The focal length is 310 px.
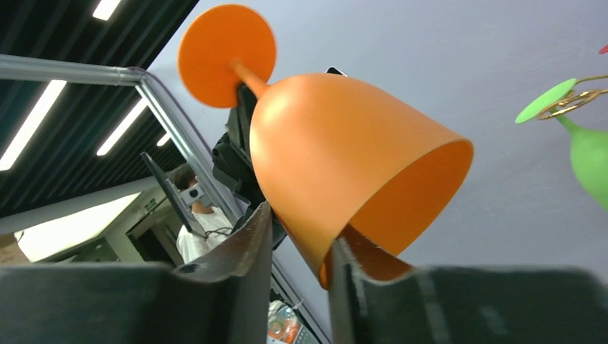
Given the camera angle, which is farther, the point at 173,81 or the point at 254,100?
the point at 173,81

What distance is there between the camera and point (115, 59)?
2.596 m

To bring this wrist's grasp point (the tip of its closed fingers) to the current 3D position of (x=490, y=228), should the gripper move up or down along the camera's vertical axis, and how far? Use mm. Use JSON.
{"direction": "down", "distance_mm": 95}

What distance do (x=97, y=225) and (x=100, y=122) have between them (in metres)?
2.416

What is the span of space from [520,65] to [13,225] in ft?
14.763

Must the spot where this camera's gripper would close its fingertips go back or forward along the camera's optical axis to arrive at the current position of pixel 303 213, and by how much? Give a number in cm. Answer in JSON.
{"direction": "back", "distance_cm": 3.1}

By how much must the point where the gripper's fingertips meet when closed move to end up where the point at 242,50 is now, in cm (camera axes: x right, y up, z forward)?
(-4.3, 10.8, 8.0)

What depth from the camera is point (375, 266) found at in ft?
0.243

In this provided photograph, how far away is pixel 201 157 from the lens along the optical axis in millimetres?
829

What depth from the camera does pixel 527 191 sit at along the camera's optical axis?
22.82 inches

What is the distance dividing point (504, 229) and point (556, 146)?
0.178 metres

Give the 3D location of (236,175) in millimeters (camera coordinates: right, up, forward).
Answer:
(-82, -4, 390)

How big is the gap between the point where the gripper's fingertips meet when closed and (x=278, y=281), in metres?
0.705

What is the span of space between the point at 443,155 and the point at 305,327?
0.762m

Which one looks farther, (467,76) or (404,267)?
(467,76)

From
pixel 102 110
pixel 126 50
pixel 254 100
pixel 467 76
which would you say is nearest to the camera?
pixel 254 100

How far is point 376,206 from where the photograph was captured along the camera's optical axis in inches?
6.97

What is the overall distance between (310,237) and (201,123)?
77.7cm

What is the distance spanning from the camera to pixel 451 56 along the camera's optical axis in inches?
22.65

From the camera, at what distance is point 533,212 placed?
0.583 m

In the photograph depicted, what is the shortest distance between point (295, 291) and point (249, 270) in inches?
30.95

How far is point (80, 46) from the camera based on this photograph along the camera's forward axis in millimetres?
2277

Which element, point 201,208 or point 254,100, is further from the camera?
point 201,208

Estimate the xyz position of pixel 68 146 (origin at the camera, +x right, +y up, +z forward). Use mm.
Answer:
(-2329, 264, 3058)

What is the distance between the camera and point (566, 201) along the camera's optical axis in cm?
56.0

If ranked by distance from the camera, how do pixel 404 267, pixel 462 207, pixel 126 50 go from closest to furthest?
pixel 404 267 < pixel 462 207 < pixel 126 50

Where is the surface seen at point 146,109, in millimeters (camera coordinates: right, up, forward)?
(-1795, 735, 3553)
